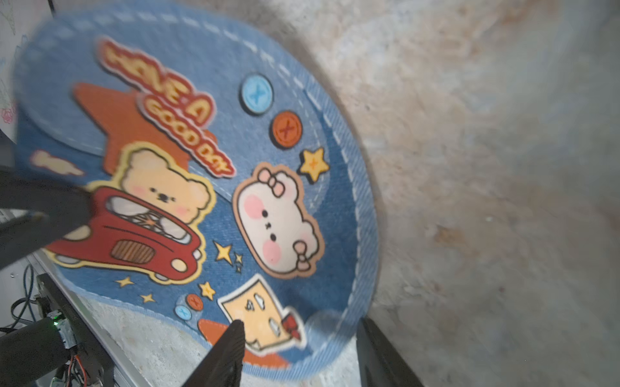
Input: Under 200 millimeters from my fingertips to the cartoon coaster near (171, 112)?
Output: Yes
